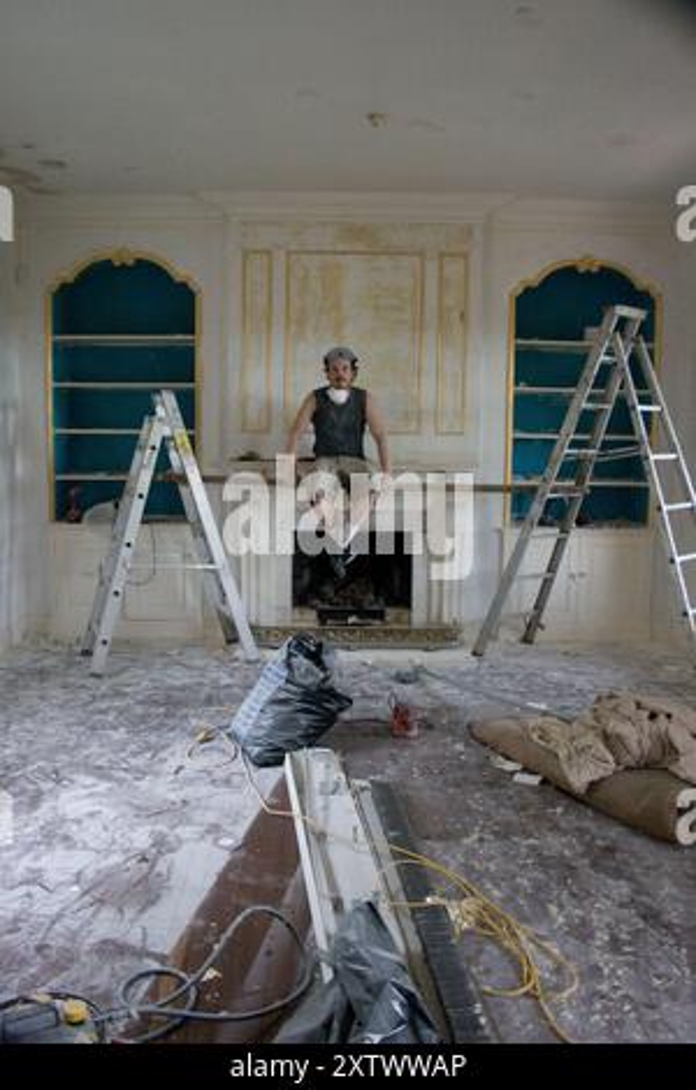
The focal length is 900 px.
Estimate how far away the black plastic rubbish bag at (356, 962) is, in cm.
176.9
